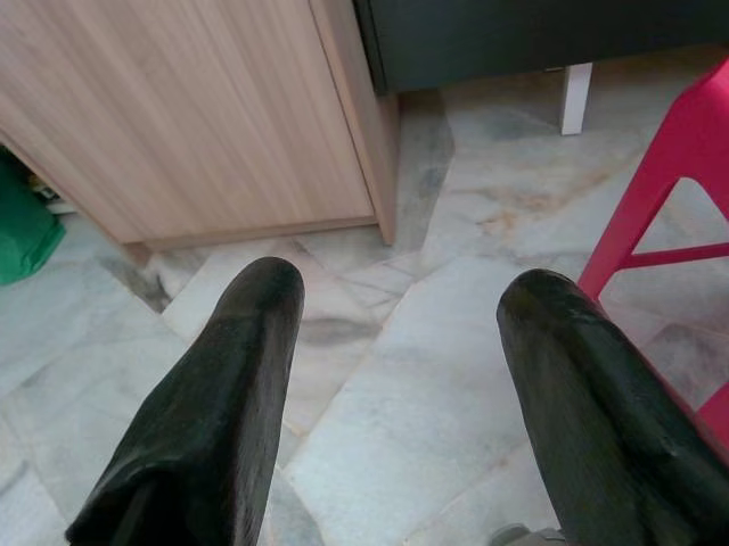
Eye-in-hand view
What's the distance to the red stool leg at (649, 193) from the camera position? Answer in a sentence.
The camera sees the red stool leg at (649, 193) at a depth of 43.7 cm.
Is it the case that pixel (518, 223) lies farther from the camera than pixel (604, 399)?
Yes
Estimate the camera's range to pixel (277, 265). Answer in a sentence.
Measured from the camera, pixel (277, 265) is 10.2 cm away.
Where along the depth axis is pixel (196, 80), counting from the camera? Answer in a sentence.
The estimated depth of pixel (196, 80) from the camera is 62.0 cm.
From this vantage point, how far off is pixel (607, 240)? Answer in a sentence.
Looking through the camera, pixel (607, 240) is about 54.3 cm away.
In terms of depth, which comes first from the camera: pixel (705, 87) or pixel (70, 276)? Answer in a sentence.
Of pixel (705, 87) and pixel (70, 276), the camera is closer to pixel (705, 87).
